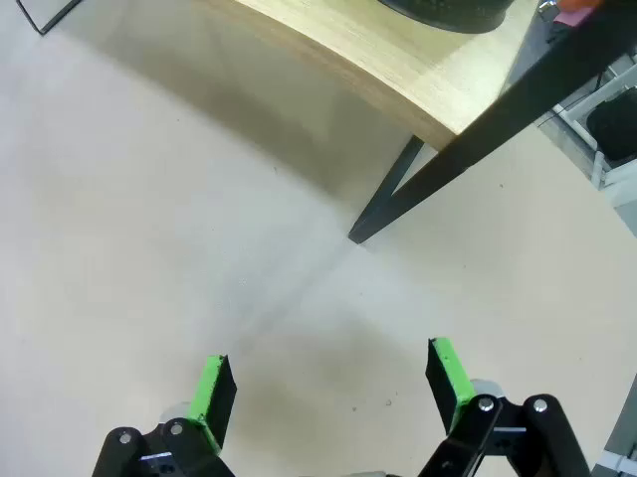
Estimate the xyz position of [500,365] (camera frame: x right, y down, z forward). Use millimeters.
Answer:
(152, 100, 263)

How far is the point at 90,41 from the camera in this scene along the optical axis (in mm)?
262

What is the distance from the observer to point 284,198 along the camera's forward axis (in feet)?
0.858

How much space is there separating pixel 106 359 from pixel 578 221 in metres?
0.444

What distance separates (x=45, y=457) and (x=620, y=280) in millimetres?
597

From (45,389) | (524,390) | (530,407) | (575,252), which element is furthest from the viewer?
(575,252)

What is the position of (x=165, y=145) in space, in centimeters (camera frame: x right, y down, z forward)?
(-12.1, -7.9, 25.6)

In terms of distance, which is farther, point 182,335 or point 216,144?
point 216,144

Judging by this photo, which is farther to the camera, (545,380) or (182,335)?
(545,380)

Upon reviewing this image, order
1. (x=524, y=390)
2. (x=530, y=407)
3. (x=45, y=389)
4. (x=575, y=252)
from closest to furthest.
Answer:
1. (x=530, y=407)
2. (x=45, y=389)
3. (x=524, y=390)
4. (x=575, y=252)

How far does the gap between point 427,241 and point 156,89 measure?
25.7cm

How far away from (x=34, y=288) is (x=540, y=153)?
0.477 m

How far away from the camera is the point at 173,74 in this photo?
0.266 meters

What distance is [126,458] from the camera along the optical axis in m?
0.074

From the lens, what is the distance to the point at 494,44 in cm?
11.7

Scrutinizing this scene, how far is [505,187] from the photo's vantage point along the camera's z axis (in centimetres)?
28.9

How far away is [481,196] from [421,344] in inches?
5.32

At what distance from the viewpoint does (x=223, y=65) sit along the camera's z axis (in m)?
0.273

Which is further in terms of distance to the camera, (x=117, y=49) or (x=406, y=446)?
(x=117, y=49)

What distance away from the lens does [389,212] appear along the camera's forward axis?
189 millimetres

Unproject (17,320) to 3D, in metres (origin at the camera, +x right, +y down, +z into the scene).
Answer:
(-0.251, 0.062, 0.217)

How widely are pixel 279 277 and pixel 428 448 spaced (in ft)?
0.595

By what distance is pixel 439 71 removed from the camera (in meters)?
0.110
